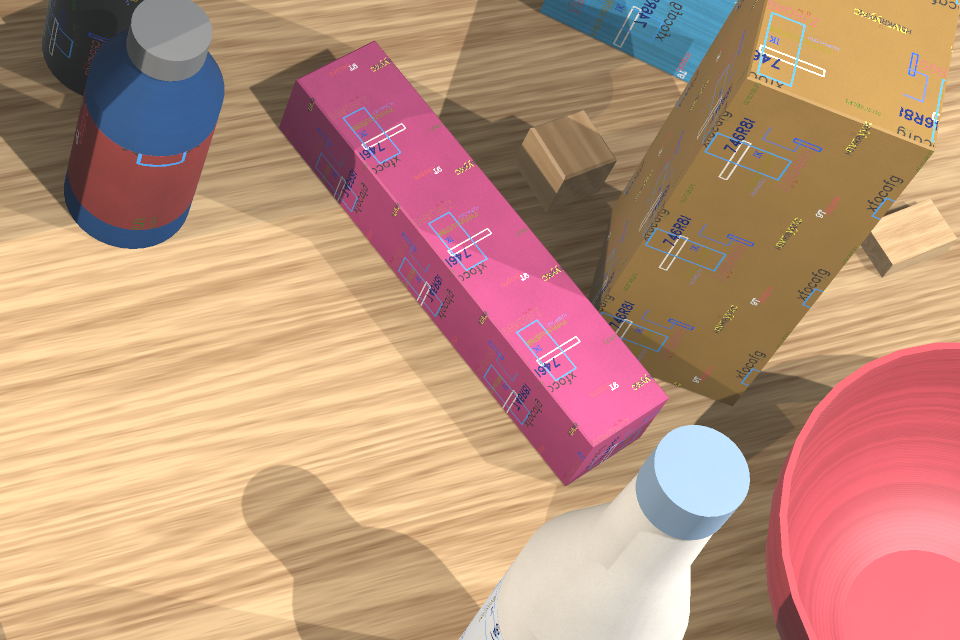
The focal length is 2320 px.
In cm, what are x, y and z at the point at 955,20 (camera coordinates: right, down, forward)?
(17.4, -10.9, 84.7)

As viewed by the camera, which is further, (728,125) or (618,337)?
(618,337)

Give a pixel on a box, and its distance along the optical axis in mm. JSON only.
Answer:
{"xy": [769, 180], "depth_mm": 850}

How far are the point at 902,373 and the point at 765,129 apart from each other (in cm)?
15.2

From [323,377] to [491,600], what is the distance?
17.6 centimetres

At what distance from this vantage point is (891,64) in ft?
2.716

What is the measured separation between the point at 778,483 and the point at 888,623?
3.95 inches

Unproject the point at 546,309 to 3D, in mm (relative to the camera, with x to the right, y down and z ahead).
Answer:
(27, -4, 933)

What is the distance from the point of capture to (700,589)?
93.3 centimetres

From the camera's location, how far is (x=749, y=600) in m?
0.936

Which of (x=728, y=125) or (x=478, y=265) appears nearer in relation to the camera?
(x=728, y=125)

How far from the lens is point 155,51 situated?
33.32 inches

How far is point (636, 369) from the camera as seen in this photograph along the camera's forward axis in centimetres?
93.0

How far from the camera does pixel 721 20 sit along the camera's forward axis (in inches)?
40.16

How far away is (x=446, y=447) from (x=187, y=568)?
12.0cm

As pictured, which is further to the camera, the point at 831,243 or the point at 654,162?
the point at 654,162

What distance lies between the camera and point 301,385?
929 millimetres

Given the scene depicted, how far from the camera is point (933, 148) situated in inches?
32.05
